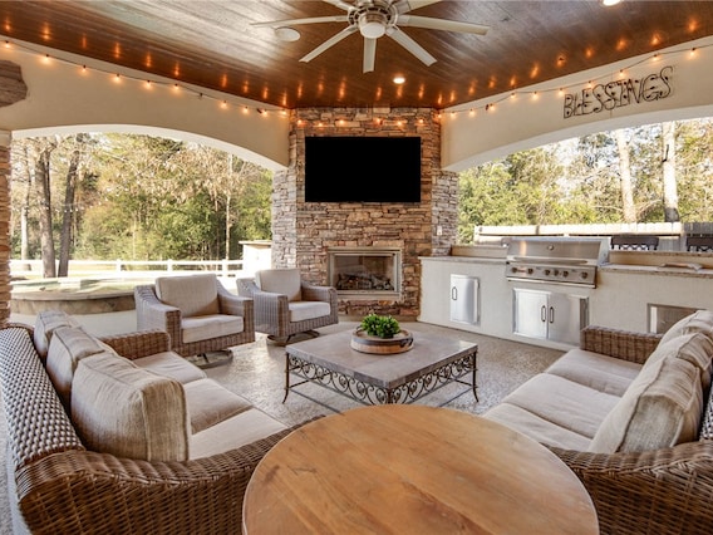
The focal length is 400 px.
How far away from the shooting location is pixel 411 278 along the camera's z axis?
5.95 metres

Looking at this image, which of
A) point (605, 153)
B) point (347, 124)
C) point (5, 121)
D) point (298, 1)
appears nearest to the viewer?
point (298, 1)

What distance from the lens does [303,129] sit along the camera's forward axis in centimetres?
596

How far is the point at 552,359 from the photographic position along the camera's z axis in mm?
4071

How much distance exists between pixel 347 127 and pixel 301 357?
416 centimetres

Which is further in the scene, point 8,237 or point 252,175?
point 252,175

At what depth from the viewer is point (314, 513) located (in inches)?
36.1

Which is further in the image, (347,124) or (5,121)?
(347,124)

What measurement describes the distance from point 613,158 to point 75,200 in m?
12.7

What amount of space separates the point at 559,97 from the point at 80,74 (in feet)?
17.6

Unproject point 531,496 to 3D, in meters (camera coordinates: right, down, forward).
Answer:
(0.42, 0.55, 0.96)

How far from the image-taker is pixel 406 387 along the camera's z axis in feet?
8.75

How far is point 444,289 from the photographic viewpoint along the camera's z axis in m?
5.56

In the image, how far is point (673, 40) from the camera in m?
3.76

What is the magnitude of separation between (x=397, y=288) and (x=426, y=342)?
3.01m

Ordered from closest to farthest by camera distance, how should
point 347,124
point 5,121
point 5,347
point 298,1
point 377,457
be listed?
point 377,457, point 5,347, point 298,1, point 5,121, point 347,124

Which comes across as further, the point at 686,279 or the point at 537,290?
the point at 537,290

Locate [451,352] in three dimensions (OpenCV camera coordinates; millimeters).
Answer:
(660, 588, 2759)

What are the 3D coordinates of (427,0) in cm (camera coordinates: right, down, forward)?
(46, -173, 258)

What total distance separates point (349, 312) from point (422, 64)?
3427 millimetres

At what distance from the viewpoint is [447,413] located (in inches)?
57.0

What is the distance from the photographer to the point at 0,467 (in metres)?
2.22

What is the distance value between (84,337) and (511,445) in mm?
1667
